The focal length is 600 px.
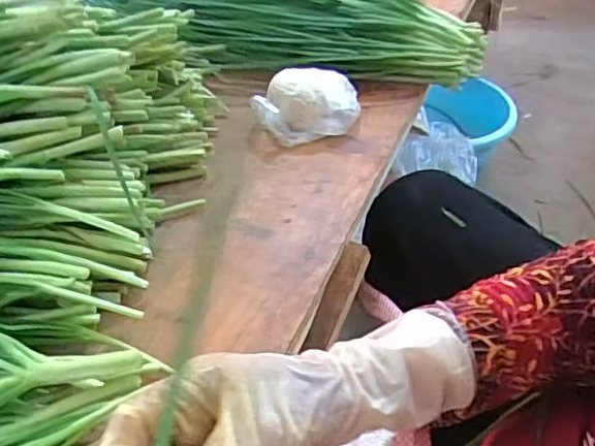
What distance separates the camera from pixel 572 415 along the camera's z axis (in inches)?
14.68

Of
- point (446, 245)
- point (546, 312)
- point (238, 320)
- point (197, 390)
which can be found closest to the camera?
point (197, 390)

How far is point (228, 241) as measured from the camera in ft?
1.504

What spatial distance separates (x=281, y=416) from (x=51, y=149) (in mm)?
259

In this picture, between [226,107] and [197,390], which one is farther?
[226,107]

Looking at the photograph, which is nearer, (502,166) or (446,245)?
(446,245)

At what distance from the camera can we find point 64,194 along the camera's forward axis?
40.5cm

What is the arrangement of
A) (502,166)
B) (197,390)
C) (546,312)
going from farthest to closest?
1. (502,166)
2. (546,312)
3. (197,390)

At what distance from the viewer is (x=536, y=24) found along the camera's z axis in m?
1.749

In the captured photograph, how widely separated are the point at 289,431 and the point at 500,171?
3.585 ft

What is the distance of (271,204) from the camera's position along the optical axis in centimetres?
48.5

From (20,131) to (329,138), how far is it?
0.262 metres

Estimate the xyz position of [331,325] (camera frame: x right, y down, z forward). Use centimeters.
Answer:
(2.5, 7.7, 45.2)

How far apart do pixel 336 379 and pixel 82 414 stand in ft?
0.439

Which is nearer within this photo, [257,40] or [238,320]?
[238,320]

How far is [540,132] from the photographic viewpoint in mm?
1362

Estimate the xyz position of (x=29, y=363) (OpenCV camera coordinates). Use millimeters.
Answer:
(-139, 73, 314)

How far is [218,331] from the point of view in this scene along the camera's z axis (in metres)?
0.395

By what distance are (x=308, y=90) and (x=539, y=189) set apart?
0.854 meters

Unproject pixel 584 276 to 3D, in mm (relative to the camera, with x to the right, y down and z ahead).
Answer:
(162, 30, 341)

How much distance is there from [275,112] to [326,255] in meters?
0.158

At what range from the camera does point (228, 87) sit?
626mm

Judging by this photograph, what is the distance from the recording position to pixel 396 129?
0.570m
